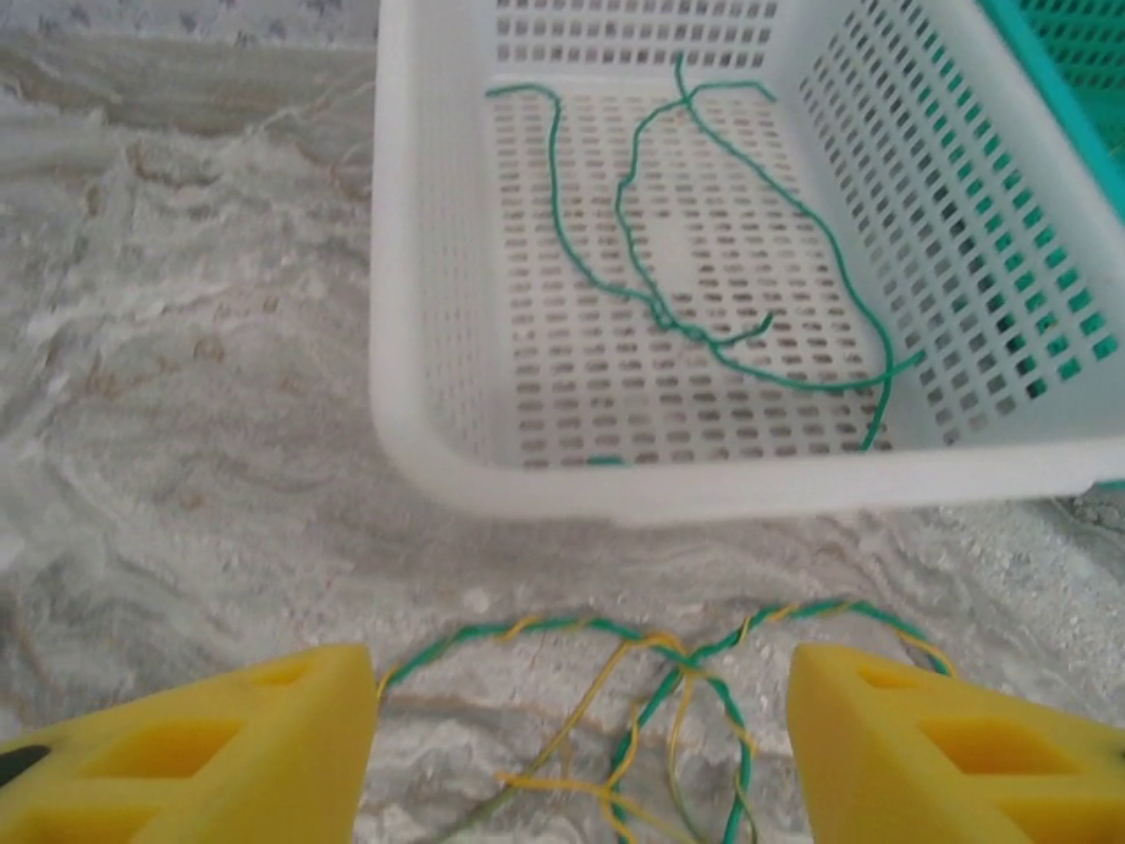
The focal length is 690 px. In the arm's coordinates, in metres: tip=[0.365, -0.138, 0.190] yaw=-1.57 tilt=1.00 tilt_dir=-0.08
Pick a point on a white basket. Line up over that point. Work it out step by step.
White basket: pixel (517, 377)
Where the gripper would land: (521, 781)
Error right in the picture ≈ -0.009 m
Error up in the picture ≈ 0.161 m
Picture right, in the arm's axes = (cos(yaw), sin(yaw)) = (cos(-1.57), sin(-1.57)) = (0.001, -1.000)
Picture up, in the arm's axes = (-sin(yaw), cos(yaw)) = (1.000, 0.001)
Move = error right × picture right + error up × picture up = -0.009 × (0.001, -1.000) + 0.161 × (1.000, 0.001) = (0.161, 0.009) m
New position = tip + move = (0.365, -0.138) + (0.161, 0.009) = (0.526, -0.129) m
Length of the move = √(0.161² + 0.009²) = 0.161 m
Lined up before the move (within 0.02 m)? 0.161 ≥ 0.02, so no
